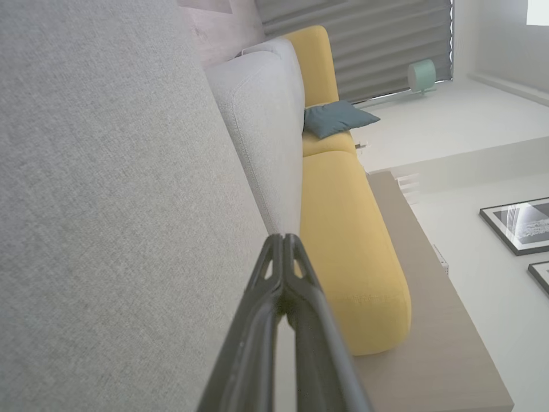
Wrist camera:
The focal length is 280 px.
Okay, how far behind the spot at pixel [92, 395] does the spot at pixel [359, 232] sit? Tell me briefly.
By about 33.9 in.
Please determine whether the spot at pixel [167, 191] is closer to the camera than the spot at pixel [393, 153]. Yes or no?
yes
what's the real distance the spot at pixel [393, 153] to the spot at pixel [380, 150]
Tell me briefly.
The distance is about 4.9 in.
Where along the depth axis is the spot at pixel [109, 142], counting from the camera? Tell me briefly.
Estimated at 7.3 in.
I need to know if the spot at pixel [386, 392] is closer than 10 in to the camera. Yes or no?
no
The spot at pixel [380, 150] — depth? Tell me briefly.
Its depth is about 89.1 in.
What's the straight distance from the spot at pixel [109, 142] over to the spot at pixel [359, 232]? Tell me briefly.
About 36.6 in, straight-line.
